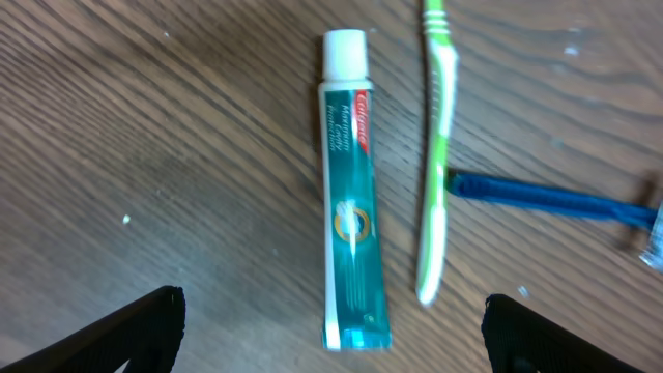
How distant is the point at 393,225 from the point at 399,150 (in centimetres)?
3.6

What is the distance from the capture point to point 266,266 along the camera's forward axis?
163mm

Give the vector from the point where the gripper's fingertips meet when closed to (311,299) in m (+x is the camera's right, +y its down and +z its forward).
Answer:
(-0.010, 0.022, 0.072)

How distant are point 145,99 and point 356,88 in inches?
3.63

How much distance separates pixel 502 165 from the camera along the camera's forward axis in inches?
6.32

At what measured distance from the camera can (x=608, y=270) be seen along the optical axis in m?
0.17

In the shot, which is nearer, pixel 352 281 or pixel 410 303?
pixel 352 281

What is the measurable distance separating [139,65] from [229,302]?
115 mm

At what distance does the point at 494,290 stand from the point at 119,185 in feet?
0.62

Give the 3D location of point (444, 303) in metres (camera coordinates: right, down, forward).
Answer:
(0.057, 0.059, 0.172)

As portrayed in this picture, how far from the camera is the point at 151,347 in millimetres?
81

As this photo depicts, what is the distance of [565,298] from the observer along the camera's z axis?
0.18m

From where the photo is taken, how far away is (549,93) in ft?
0.51

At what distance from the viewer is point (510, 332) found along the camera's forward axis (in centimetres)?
8.2

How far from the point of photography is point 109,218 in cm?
15.4

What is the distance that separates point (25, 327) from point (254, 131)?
0.15 m

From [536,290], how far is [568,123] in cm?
8.6

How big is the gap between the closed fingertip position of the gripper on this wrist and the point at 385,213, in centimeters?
7.4

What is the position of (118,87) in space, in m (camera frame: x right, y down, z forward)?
(-0.093, -0.043, 0.144)

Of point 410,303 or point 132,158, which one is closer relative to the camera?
point 132,158

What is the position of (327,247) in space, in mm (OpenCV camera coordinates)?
(-2, 26, 150)

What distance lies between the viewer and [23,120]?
144mm

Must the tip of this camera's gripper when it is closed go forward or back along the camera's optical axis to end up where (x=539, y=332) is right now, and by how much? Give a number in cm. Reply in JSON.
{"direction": "back", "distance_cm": 2.4}

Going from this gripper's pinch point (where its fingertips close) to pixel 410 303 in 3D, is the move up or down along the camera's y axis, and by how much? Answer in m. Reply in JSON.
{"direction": "down", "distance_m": 0.025}
